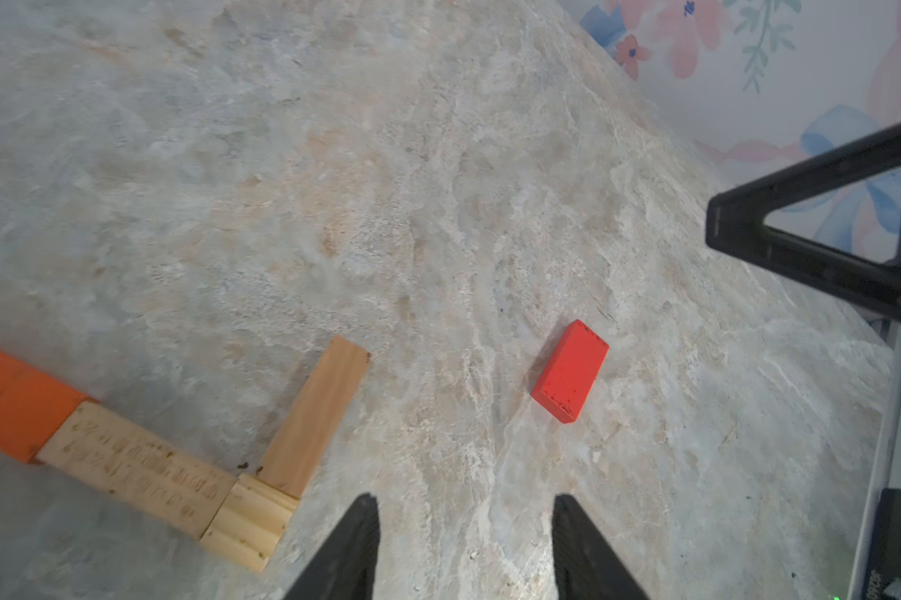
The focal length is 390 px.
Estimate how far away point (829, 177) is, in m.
0.105
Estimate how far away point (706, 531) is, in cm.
26.3
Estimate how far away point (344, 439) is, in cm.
21.2
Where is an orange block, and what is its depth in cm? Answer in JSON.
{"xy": [11, 422], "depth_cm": 16.0}
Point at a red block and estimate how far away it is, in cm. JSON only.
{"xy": [568, 377], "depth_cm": 25.3}
